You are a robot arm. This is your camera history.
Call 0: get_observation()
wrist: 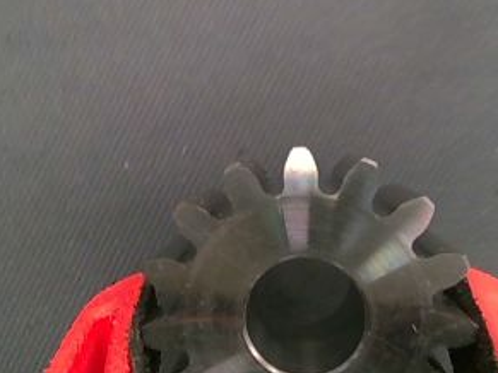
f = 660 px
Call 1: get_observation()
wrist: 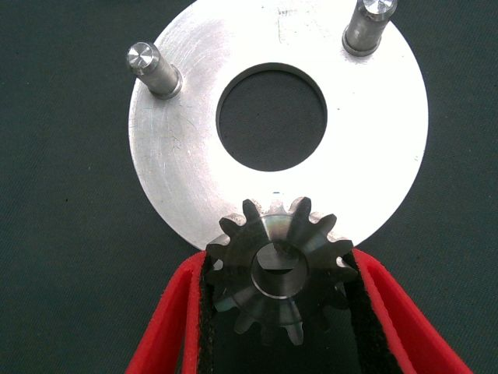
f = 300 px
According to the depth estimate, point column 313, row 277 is 8 centimeters from the camera.
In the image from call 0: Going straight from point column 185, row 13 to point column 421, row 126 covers 5 centimeters.
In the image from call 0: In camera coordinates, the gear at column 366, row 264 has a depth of 8 centimeters.
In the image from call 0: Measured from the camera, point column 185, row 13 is 12 centimeters away.
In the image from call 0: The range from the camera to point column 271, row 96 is 12 centimeters.
